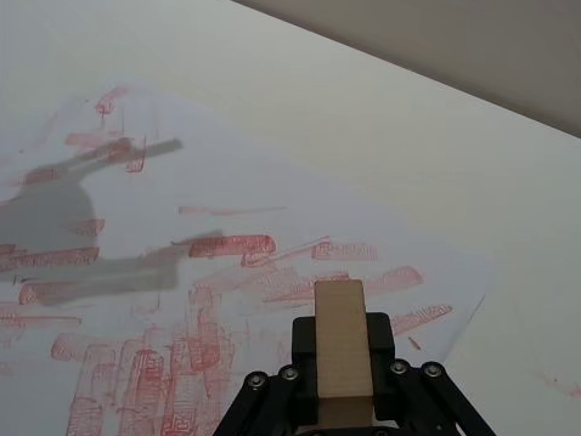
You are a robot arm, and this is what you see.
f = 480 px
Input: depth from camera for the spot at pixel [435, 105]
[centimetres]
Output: Roughly 33.3 cm from the viewpoint.
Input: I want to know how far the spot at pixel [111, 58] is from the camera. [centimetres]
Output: That's 37.4 cm.
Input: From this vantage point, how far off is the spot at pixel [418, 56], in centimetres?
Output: 36.0 cm, roughly.
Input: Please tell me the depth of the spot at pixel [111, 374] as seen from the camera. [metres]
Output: Around 0.196 m.
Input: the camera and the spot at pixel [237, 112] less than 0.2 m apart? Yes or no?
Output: no
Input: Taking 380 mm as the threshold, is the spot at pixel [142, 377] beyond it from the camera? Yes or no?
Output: no
